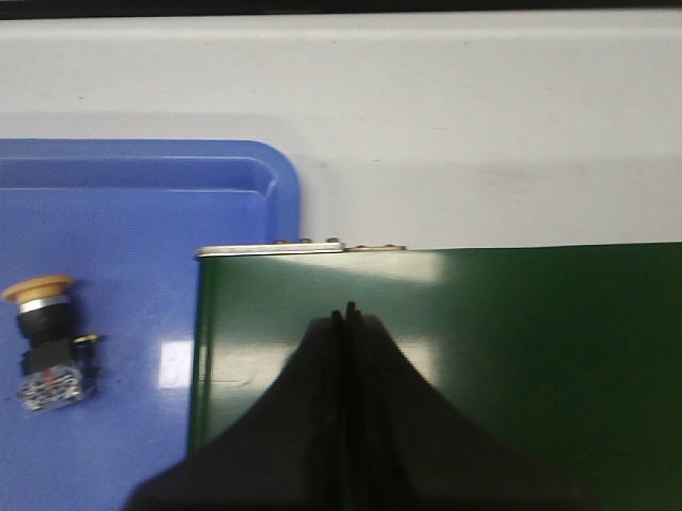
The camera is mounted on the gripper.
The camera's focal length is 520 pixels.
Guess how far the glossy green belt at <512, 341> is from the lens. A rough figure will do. 26cm
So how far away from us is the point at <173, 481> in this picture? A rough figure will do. 5cm
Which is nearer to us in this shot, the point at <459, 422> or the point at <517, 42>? the point at <459, 422>
